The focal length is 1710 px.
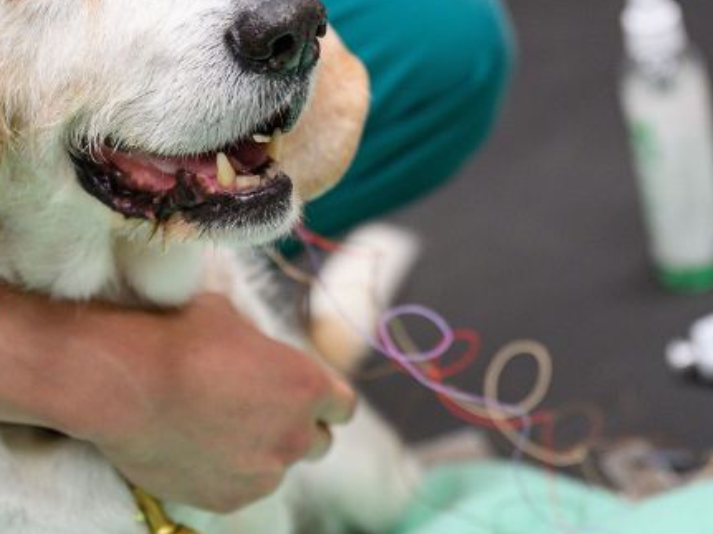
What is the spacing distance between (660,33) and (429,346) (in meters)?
0.39

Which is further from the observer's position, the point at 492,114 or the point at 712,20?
the point at 712,20

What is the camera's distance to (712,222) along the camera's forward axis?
173 cm

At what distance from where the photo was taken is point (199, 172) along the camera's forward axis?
0.94m

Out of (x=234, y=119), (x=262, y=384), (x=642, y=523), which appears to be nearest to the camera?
(x=234, y=119)

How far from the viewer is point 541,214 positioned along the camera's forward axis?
2.01 meters

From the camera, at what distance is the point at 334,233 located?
1420 millimetres

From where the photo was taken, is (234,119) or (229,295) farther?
(229,295)

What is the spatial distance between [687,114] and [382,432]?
0.50m

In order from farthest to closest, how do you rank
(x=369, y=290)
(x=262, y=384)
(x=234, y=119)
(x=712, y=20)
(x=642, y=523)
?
(x=712, y=20) > (x=369, y=290) > (x=642, y=523) > (x=262, y=384) > (x=234, y=119)

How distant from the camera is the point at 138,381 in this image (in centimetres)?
99

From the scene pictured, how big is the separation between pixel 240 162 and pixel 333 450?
1.50 ft

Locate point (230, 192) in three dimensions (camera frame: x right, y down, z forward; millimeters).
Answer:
(-68, -41, 930)

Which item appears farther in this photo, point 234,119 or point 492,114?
point 492,114

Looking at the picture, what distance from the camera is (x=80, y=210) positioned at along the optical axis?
967 millimetres

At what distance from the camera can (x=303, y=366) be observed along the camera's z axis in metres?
1.08

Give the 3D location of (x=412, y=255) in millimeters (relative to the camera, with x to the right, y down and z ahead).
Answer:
(64, -13, 1949)

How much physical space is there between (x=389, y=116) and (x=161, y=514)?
46cm

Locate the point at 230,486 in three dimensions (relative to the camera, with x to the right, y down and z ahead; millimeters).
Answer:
(-76, 132, 1040)

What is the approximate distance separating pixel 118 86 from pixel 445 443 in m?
0.75

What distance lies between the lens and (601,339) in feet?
5.60

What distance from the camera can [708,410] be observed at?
1.55m

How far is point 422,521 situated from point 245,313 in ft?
1.21
